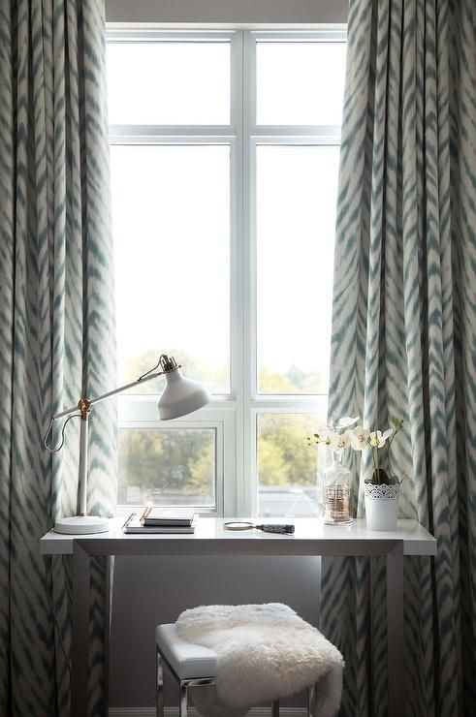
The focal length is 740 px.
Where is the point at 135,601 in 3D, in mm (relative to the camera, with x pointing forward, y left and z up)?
(2715, 376, -889)

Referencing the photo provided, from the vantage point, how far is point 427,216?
8.45ft

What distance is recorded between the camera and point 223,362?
9.21 ft

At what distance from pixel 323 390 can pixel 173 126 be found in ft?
3.76

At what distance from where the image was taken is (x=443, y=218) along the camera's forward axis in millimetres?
2596

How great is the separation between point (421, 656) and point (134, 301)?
162 centimetres

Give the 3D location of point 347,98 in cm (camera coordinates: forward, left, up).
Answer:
(262, -39, 92)

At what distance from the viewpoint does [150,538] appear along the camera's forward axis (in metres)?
2.29

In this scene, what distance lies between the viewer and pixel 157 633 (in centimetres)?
212

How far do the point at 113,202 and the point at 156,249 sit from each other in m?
0.24

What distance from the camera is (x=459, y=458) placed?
2.64 meters

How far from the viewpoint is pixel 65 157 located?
257cm

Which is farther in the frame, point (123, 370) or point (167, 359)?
point (123, 370)

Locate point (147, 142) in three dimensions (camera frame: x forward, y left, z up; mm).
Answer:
(2793, 340, 812)

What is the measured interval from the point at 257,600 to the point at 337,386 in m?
0.85

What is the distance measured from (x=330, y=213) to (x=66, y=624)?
1749 mm

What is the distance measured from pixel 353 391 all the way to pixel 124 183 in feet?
3.80

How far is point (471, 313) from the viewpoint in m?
2.59

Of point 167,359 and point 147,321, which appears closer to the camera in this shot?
point 167,359

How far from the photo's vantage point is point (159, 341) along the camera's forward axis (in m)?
2.80
